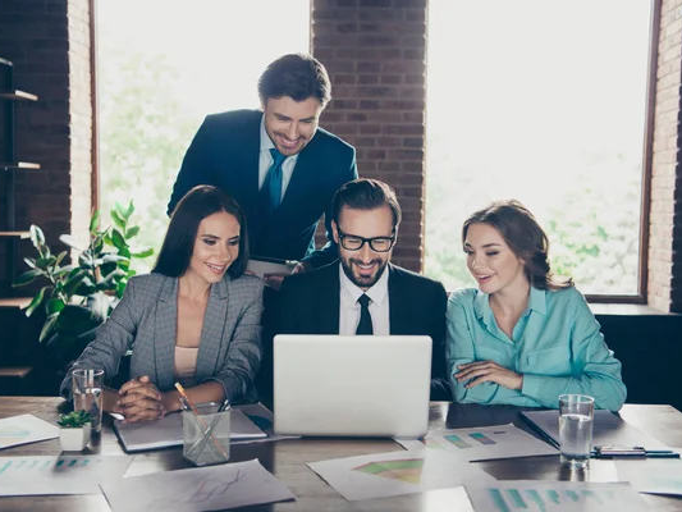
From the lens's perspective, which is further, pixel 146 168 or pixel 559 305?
pixel 146 168

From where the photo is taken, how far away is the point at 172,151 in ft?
15.0

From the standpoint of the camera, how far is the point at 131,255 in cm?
411

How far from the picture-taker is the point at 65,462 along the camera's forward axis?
1598 millimetres

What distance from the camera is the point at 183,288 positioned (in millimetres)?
2501

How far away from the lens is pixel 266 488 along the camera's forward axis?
1.47 metres

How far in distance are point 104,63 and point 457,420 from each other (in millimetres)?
3492

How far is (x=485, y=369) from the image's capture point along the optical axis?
2.10 meters

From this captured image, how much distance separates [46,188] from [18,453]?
286 cm

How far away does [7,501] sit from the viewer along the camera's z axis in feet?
4.64

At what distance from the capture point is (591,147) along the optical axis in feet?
15.0

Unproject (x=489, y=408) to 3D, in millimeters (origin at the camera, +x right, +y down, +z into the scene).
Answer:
(392, 404, 2024)

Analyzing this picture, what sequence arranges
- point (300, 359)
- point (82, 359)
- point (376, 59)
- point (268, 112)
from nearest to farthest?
point (300, 359), point (82, 359), point (268, 112), point (376, 59)

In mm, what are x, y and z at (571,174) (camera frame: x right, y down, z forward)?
(1376, -486, 4589)

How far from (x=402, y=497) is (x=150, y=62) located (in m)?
3.73

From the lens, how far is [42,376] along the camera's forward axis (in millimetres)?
4135

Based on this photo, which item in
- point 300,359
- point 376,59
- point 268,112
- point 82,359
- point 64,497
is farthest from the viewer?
point 376,59

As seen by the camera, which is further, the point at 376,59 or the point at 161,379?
the point at 376,59

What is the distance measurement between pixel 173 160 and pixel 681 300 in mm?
3010

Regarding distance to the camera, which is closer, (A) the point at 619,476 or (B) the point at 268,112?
(A) the point at 619,476

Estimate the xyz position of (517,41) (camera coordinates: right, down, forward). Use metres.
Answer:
(1.05, -1.28, 4.57)

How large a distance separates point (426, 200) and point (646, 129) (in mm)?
1343

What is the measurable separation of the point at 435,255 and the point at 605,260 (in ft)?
3.31
